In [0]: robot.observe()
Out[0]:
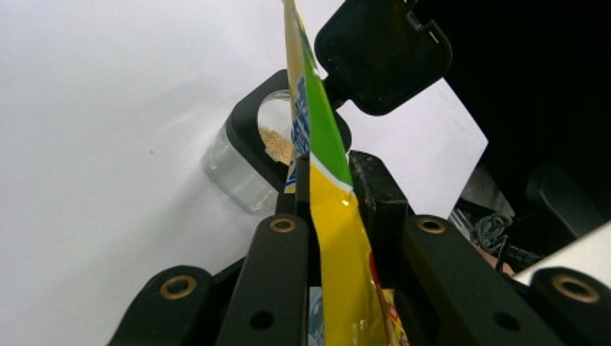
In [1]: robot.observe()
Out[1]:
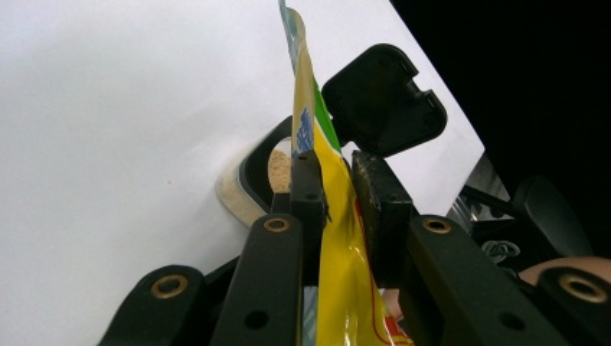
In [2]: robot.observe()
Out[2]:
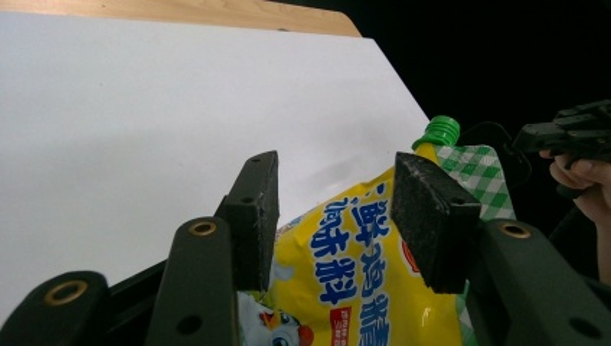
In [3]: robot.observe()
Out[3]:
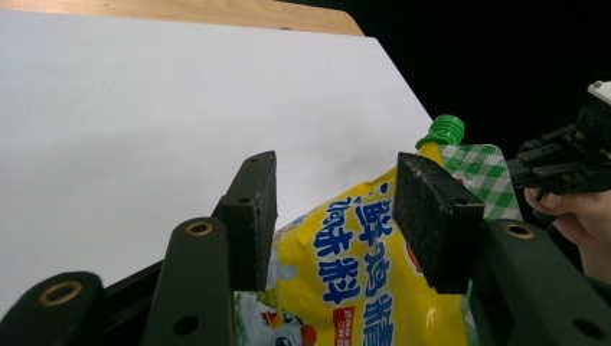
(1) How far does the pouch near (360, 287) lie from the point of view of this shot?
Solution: 14.5 centimeters.
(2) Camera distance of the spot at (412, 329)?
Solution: 10.7 centimeters.
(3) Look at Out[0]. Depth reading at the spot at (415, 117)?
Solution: 40.4 centimeters.
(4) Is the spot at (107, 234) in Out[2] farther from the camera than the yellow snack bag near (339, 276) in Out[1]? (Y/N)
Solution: Y.
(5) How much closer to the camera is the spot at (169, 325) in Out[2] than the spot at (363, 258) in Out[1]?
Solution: 4.2 centimeters.
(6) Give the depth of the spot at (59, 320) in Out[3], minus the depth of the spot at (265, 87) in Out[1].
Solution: -26.9 centimeters.
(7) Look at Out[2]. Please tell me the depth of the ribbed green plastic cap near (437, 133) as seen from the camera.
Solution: 15.8 centimeters.
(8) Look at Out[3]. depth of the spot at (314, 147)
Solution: 37.7 centimeters.
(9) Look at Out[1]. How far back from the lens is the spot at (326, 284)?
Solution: 8.4 centimeters.
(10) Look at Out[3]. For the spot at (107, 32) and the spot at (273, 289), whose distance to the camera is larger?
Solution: The spot at (107, 32).
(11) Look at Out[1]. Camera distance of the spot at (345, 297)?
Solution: 8.5 centimeters.
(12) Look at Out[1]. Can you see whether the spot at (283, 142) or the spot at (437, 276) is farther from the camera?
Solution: The spot at (283, 142).
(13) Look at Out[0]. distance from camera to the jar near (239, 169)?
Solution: 25.6 centimeters.
